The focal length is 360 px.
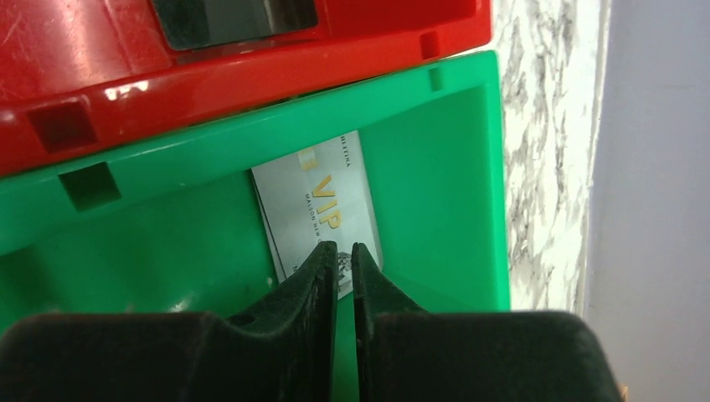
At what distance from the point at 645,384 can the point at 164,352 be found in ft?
2.01

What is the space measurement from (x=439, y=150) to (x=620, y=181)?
0.38 m

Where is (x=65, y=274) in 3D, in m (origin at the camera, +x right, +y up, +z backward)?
(-0.097, -0.024, -0.119)

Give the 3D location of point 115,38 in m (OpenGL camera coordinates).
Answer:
(-0.080, 0.054, -0.118)

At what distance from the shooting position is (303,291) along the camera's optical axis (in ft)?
0.30

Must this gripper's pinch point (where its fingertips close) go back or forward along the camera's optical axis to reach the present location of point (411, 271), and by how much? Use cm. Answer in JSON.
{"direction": "forward", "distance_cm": 4.2}

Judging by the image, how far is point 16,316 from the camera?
11.3 centimetres

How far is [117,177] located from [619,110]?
1.582ft

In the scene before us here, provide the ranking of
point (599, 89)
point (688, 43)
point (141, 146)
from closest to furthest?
1. point (141, 146)
2. point (688, 43)
3. point (599, 89)

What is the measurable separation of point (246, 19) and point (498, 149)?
0.353 ft

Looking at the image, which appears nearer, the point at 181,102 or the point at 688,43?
the point at 181,102

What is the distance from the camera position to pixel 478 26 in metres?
0.12

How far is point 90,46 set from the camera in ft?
0.38

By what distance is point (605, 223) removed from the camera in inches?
17.38

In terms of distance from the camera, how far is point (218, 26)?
133 mm

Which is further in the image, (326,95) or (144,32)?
(144,32)

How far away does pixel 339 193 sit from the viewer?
0.588 feet

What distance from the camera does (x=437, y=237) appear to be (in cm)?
16.6

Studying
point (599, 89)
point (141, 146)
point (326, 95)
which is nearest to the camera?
point (141, 146)

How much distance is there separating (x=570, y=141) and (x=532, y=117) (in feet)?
0.29

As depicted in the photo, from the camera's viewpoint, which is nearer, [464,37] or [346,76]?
[346,76]

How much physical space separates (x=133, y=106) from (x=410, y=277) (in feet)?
0.52

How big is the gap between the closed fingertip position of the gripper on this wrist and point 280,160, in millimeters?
47

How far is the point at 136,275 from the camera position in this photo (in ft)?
0.44

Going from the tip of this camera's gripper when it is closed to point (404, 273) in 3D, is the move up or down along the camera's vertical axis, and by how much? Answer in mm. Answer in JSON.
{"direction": "down", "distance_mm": 19}

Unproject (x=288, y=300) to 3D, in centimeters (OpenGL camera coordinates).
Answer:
(-1.6, -2.3, -8.5)

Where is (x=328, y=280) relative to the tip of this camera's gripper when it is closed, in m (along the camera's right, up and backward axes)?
(-0.004, -0.005, 0.037)
